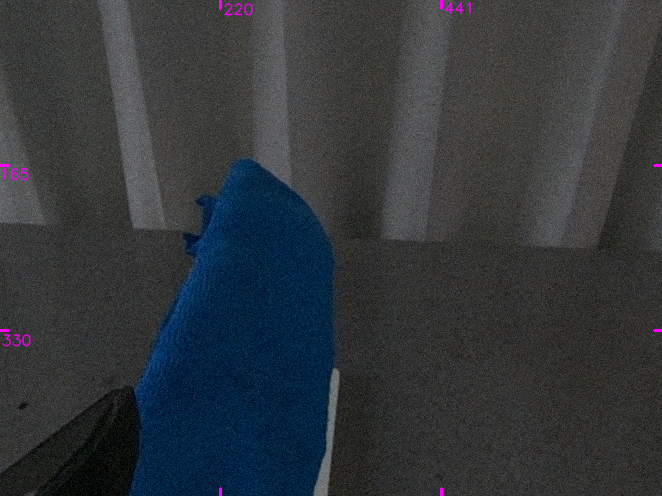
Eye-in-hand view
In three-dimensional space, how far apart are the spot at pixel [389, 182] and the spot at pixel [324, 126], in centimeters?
9.4 cm.

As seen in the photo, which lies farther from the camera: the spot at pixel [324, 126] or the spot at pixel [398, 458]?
The spot at pixel [324, 126].

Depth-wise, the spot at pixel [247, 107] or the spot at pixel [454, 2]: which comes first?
The spot at pixel [454, 2].

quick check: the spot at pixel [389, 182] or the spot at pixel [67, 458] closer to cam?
The spot at pixel [67, 458].

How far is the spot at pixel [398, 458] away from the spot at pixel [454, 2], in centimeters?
38.9 cm.

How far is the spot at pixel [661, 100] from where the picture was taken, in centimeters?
67.4 cm.

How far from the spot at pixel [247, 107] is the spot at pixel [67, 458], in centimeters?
62.5 cm.

